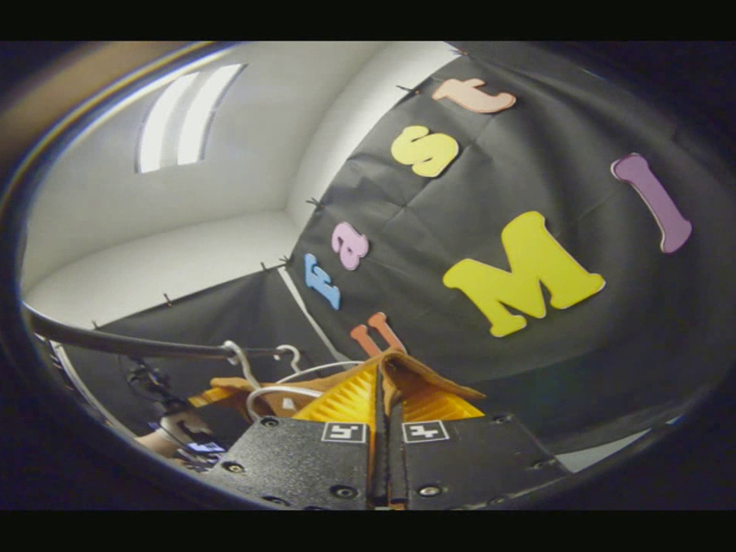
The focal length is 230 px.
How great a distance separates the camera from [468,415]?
0.073 metres

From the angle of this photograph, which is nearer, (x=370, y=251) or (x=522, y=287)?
(x=522, y=287)

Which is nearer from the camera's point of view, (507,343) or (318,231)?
(507,343)

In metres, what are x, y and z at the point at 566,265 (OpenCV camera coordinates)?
(0.422, -0.039, 0.351)

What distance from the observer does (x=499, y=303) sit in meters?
0.529

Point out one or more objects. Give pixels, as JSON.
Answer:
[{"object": "rail", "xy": [144, 346]}]

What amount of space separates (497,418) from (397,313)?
2.438ft

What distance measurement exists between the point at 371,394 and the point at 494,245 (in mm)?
501

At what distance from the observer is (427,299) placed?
702 millimetres

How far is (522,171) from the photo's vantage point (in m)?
0.341

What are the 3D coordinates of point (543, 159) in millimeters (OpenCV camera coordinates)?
(336, -280, 284)

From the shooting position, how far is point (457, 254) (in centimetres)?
56.7

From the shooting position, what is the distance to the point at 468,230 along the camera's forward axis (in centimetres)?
51.3

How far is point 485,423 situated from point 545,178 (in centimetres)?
48.9

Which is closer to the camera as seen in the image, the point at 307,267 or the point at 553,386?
the point at 553,386

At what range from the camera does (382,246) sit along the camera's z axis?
0.743m

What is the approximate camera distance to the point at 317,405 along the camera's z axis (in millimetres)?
88

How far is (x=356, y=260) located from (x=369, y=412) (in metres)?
0.770
